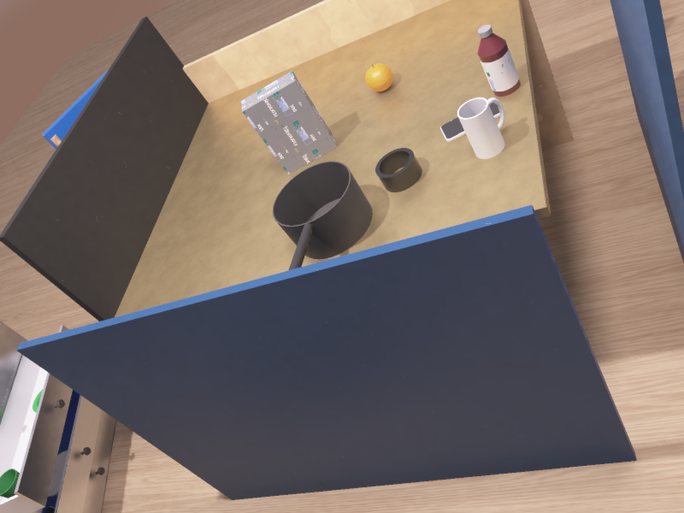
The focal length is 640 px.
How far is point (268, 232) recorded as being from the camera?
5.317ft

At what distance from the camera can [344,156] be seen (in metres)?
1.679

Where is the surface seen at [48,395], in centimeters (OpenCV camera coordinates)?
(-91.0, 43.1, 199.6)

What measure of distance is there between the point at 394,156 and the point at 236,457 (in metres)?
0.911

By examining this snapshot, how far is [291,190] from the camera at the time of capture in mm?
1516

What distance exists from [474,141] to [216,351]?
0.707 meters

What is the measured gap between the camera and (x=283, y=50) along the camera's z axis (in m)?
2.166

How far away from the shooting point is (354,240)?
1.422 metres

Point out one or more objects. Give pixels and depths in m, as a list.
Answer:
- mug [482, 126]: 1.341 m
- pot [315, 201]: 1.559 m

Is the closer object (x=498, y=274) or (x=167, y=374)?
(x=498, y=274)

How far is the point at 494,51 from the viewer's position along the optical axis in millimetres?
1440

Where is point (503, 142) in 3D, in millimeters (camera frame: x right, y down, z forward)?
(348, -247, 1392)

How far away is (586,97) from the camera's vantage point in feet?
7.906

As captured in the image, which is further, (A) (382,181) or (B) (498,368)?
(A) (382,181)

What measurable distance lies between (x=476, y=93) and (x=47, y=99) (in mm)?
5609

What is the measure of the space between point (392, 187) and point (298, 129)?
0.352 m

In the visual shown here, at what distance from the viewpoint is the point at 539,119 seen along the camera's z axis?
7.369 feet
